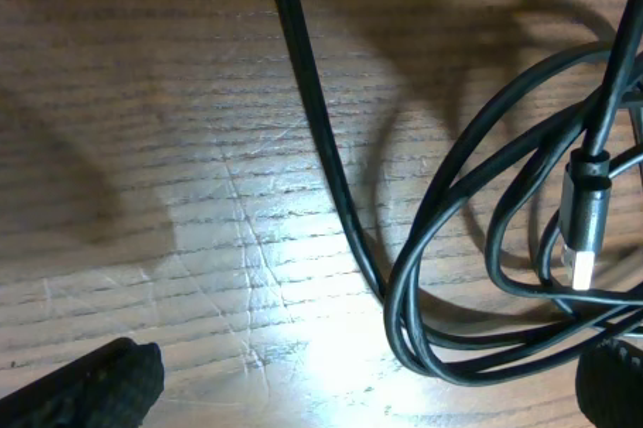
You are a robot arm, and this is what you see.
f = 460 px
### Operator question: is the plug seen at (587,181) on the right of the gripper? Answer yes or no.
yes

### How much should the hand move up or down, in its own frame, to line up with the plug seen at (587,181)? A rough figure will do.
up: 3 cm

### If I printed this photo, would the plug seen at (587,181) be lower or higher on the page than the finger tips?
higher

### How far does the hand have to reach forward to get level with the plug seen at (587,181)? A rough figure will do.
2 cm

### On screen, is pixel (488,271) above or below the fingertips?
above

